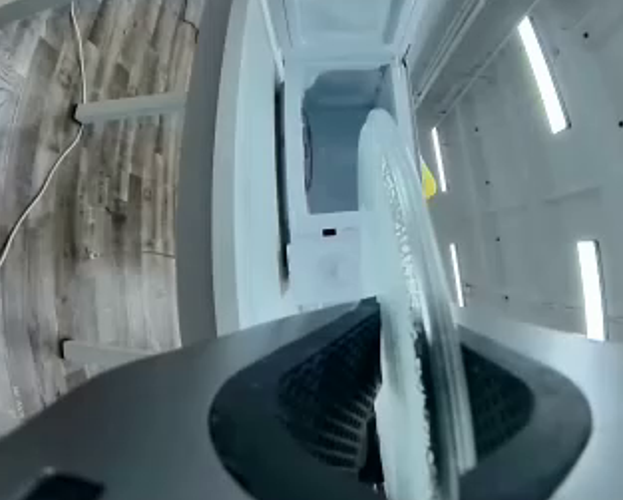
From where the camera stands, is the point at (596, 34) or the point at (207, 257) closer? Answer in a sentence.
The point at (207, 257) is nearer.

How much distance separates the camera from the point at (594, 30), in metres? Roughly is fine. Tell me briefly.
Roughly 1.4 m from the viewpoint.

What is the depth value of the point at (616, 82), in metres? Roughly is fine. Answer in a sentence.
It's 1.4 m away.

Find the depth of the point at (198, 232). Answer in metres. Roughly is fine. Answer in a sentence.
It's roughly 0.3 m from the lens.

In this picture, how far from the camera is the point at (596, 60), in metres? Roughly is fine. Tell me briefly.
Close to 1.6 m.

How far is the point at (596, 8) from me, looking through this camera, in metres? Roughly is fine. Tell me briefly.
Roughly 1.3 m from the viewpoint.

